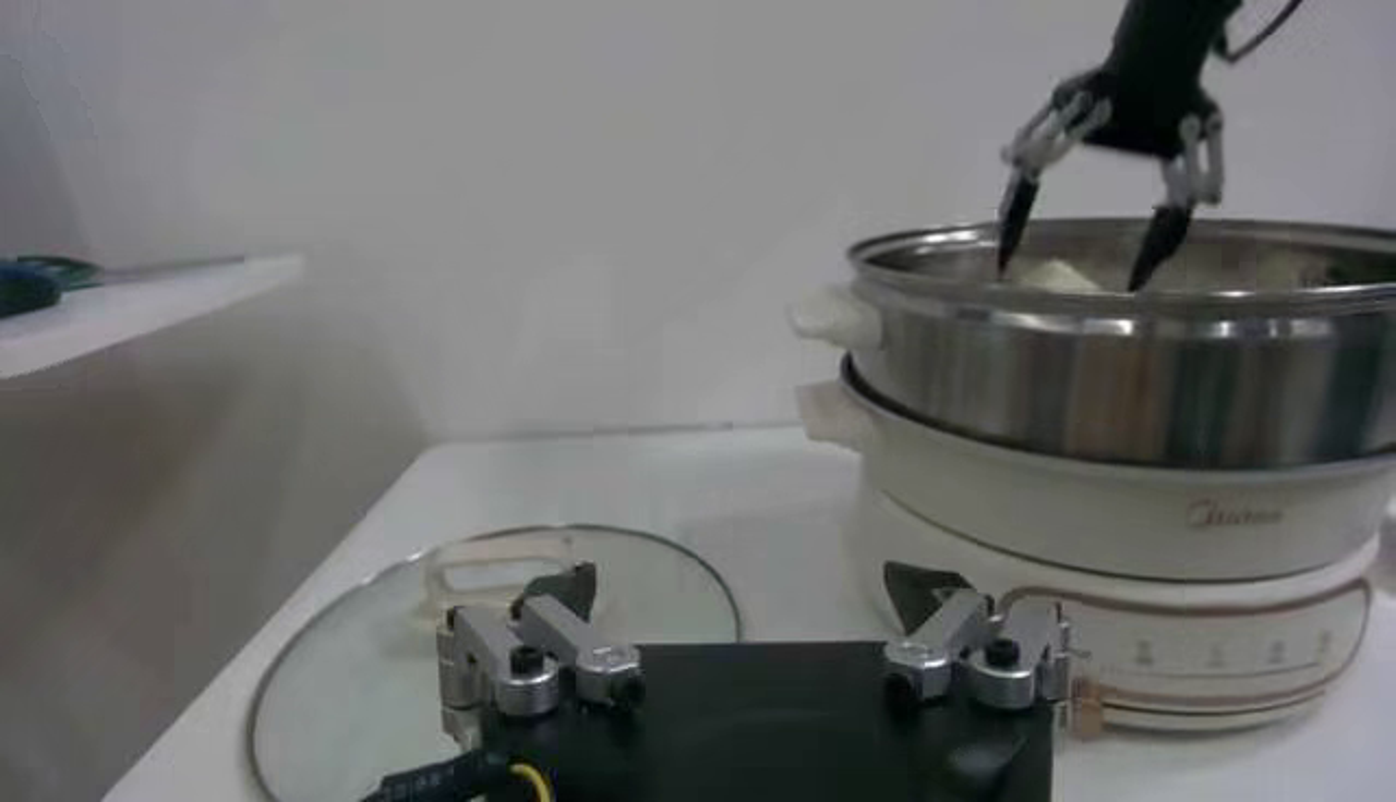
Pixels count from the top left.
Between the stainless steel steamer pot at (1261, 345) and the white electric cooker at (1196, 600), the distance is 119 millimetres.
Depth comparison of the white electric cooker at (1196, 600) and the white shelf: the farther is the white shelf.
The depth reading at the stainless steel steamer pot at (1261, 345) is 267 millimetres.
